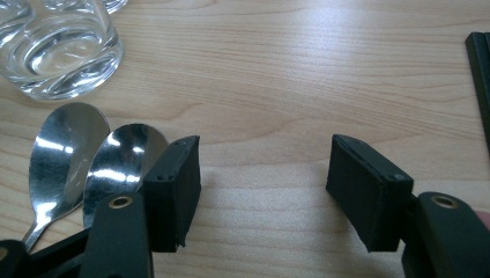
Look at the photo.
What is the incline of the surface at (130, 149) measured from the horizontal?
5°.

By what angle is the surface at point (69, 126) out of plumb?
82°.

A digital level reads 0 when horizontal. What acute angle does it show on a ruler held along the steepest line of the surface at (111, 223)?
34°.

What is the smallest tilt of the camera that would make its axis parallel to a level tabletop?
59°.

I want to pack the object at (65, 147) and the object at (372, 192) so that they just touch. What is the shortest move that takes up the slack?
9.5 centimetres.

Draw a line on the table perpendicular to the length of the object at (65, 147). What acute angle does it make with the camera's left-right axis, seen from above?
22°.

